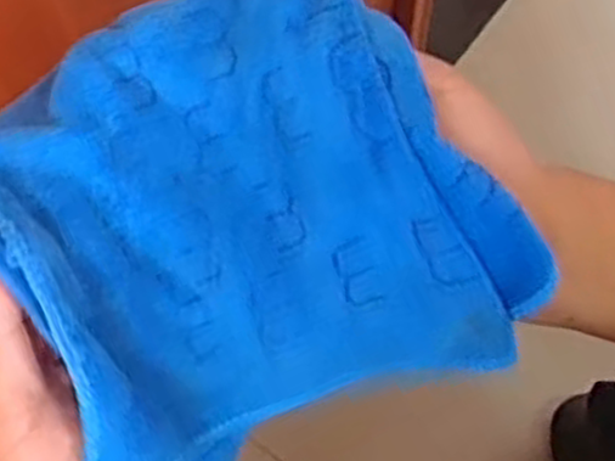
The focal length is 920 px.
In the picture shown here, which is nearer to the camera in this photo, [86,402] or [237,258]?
[86,402]

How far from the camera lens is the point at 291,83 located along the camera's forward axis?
0.33m

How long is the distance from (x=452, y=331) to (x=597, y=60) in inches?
36.92

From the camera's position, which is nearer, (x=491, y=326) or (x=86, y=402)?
(x=86, y=402)

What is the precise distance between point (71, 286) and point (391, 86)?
0.13 meters

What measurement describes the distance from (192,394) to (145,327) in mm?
34

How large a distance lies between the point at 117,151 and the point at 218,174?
37 mm

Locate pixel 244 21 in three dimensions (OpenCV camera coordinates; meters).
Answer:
(-0.023, -0.076, 0.333)

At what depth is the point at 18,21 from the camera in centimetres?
41.9

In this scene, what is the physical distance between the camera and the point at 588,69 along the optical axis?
119.1 cm

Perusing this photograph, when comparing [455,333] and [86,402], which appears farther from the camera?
[455,333]

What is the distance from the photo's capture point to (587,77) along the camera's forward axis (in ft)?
3.93

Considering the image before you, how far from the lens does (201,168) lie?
1.105 ft

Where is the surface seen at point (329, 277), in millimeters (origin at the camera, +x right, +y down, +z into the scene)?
(8, 17, 334)

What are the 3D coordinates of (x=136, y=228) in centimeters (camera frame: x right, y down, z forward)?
(-6.2, -0.1, 33.2)

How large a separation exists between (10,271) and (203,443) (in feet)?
0.34

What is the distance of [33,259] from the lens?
0.977 feet

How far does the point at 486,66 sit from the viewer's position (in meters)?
1.25

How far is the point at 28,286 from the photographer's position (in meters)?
0.29

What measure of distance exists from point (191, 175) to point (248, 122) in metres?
0.03

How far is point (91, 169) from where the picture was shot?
327 millimetres
